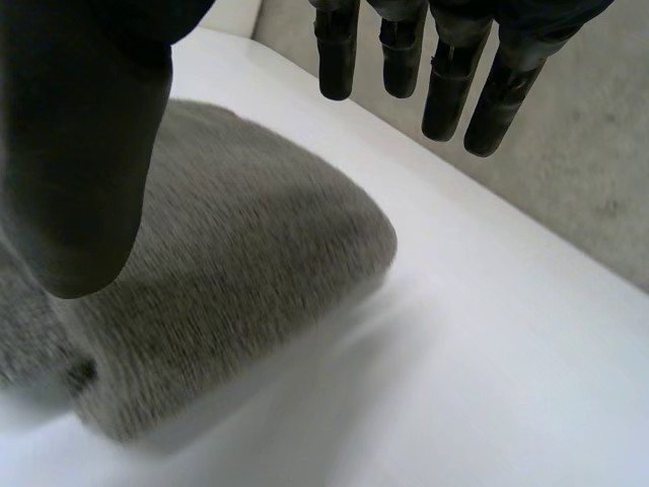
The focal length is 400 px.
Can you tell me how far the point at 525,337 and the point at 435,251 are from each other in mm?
113

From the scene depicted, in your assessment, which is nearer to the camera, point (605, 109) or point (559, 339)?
point (559, 339)

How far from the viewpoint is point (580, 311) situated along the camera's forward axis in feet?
1.380

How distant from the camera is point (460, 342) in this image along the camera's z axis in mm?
305

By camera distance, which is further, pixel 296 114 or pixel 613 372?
pixel 296 114

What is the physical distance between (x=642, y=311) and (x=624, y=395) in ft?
0.734

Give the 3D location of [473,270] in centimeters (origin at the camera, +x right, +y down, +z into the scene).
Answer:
(15.3, 3.0, 40.2)

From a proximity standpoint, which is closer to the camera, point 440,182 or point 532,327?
point 532,327

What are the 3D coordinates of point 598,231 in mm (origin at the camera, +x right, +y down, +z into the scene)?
(400, -12, 570)

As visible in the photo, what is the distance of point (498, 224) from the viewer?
21.14 inches

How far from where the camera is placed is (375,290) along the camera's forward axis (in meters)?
0.316

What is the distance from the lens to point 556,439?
262 mm

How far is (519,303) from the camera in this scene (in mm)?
383

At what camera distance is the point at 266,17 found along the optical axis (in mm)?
876

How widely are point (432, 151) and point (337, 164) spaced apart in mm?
280

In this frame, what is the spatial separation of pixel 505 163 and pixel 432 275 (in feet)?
1.183

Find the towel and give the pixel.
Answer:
(223, 273)

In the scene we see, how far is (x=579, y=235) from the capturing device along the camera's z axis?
58.6 centimetres
